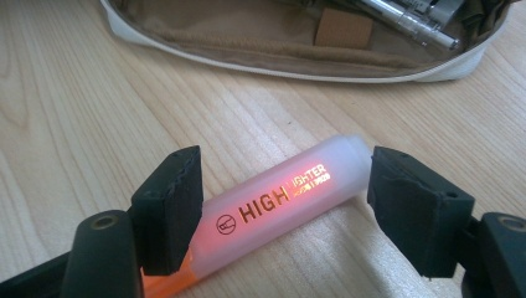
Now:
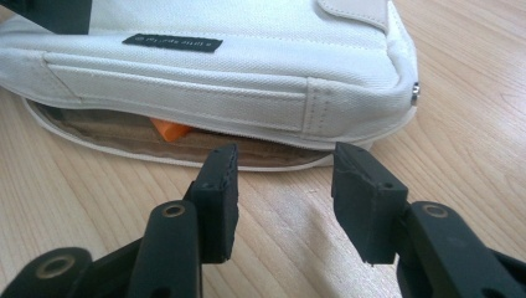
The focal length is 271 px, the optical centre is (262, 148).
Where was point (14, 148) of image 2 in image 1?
[83, 67]
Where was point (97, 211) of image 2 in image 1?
[181, 133]
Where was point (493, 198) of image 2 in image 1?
out of view
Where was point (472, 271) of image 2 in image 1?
on the gripper
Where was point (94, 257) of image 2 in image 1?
hidden
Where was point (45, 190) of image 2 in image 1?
[121, 110]
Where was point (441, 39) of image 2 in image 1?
out of view
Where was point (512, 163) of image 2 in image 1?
out of view
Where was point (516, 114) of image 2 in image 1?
out of view
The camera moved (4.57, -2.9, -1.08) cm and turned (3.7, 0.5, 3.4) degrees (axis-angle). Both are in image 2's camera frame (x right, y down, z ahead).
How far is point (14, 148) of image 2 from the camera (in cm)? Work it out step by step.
Match in image 1: (83, 67)
Lens distortion: small
Without the rotation = (83, 67) rotated by (-3.7, -0.5, -3.4) degrees = (79, 96)
Shift in x = 79 - 14 = 65 px
Pixels from centre = 79 - 262 = -183 px
Depth = (focal length × move right - pixels from centre × move ahead) / shift = (271 × 4.57 - (-183) × (-1.08)) / 65 = (1238.47 - 197.64) / 65 = 1040.83 / 65 = 16.0 cm
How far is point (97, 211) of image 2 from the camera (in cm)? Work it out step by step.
Match in image 1: (181, 133)
Lens distortion: small
Without the rotation = (181, 133) rotated by (-3.7, -0.5, -3.4) degrees = (178, 155)
Shift in x = 178 - 97 = 81 px
Pixels from centre = 178 - 262 = -84 px
Depth = (focal length × move right - pixels from centre × move ahead) / shift = (271 × 4.57 - (-84) × (-1.08)) / 81 = (1238.47 - 90.72) / 81 = 1147.75 / 81 = 14.2 cm
